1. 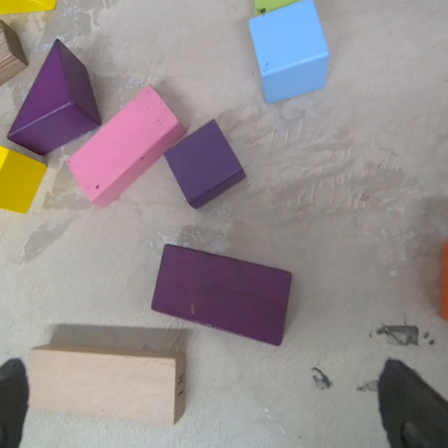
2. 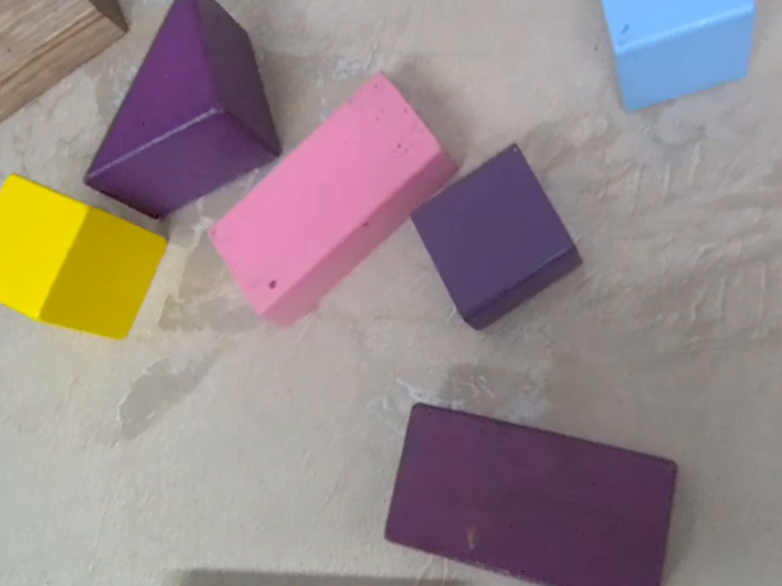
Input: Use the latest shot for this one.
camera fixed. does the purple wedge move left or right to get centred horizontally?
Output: right
